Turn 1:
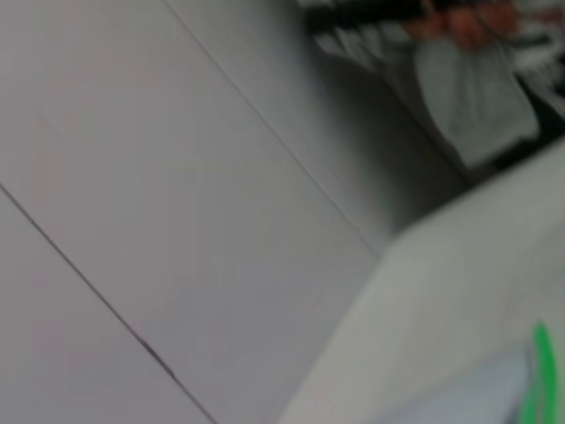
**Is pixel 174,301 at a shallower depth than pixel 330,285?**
Yes.

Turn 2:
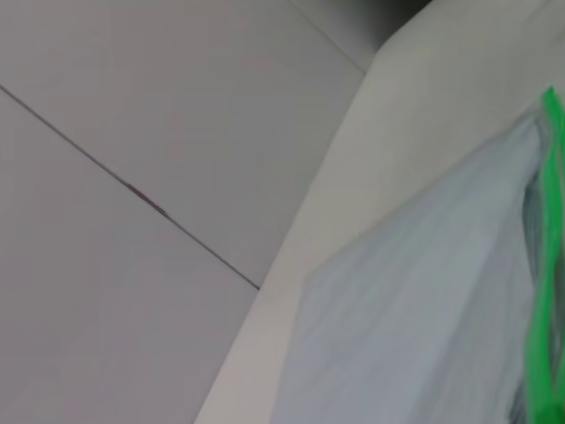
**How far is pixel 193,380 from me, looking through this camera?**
Approximately 53.4 centimeters.

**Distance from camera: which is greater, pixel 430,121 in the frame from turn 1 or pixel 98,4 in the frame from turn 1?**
It's pixel 430,121 in the frame from turn 1.

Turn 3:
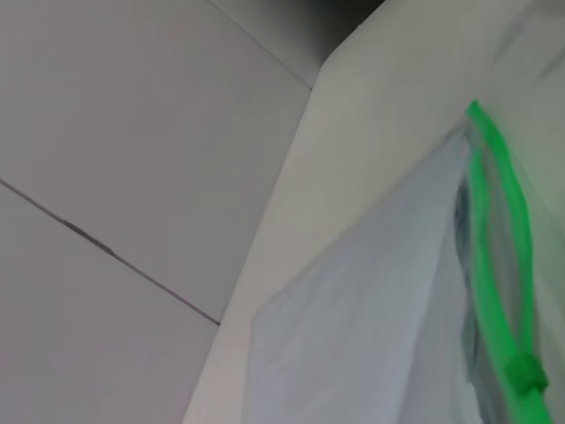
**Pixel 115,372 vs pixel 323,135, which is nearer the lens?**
Pixel 115,372 is closer.

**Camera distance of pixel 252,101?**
Its depth is about 73.9 centimeters.

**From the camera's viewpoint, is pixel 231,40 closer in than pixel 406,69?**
No.

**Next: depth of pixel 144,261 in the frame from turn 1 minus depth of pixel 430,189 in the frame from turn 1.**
Around -47.3 centimeters, I think.

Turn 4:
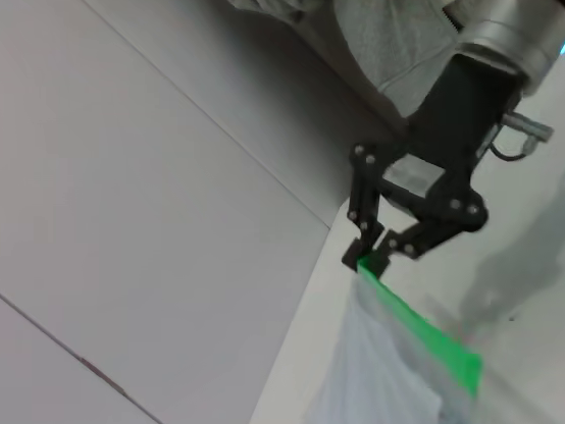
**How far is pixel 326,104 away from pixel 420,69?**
About 28.2 centimeters apart.

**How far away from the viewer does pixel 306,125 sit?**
96.1 centimeters or so.

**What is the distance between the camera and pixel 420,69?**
77.9 centimeters, roughly.

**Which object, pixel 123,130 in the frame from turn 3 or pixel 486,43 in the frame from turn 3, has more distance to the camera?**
Pixel 123,130 in the frame from turn 3 sits farther back.

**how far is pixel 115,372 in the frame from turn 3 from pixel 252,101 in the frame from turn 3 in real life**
I'd say 37.1 centimeters.

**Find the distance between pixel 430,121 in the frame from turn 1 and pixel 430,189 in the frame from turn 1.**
Best guess: 14.6 centimeters.

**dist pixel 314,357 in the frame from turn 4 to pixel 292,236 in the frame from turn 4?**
Roughly 23.9 centimeters in a straight line.

